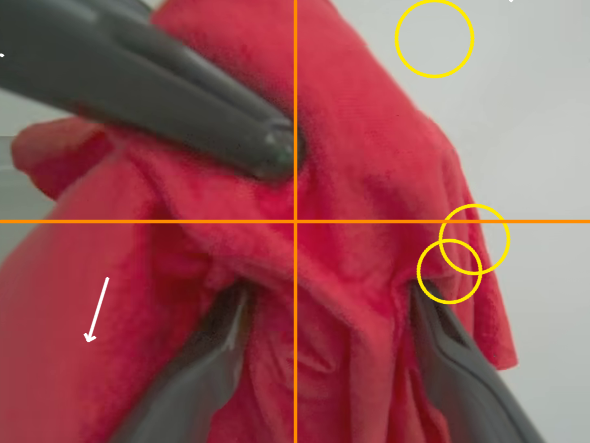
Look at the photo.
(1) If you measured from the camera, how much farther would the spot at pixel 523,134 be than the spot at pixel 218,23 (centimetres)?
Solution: 41.8 cm
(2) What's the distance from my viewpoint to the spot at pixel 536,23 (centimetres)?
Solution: 47.9 cm
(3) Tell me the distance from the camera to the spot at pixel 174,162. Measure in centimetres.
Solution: 7.8 cm
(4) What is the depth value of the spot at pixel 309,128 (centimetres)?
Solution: 8.1 cm
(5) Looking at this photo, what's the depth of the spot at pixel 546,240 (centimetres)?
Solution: 47.6 cm
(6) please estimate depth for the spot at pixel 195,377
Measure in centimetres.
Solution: 7.6 cm
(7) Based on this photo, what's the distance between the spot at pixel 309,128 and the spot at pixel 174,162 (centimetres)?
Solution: 2.6 cm
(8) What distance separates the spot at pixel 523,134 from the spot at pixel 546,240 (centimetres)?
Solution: 14.1 cm
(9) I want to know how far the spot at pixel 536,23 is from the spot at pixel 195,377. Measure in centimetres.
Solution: 58.1 cm
